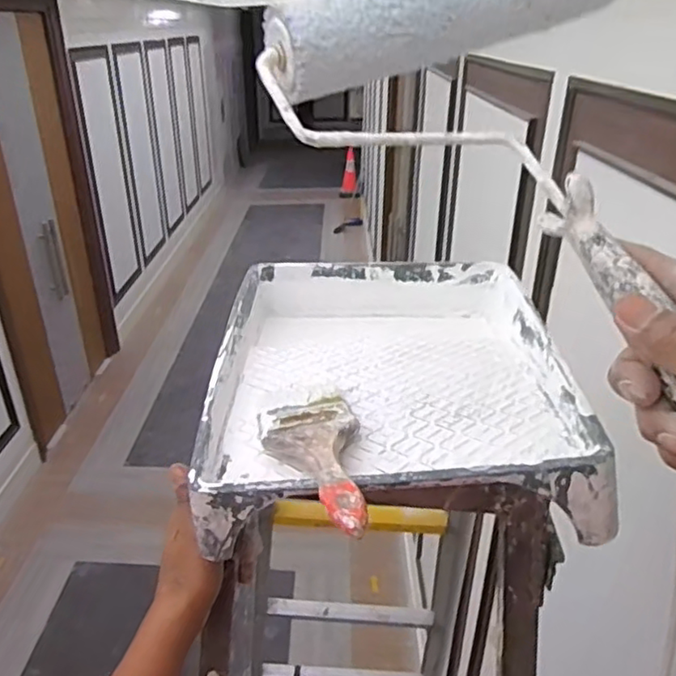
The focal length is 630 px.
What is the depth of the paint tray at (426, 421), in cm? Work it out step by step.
Edge pixels: (192, 453), (614, 453)
True size ≈ 38.6 cm
Size in the image = 614 − 192 = 422 px
Distance from the camera = focal length × true size / size in the image = 630 × 38.6 / 422 = 57.6 cm
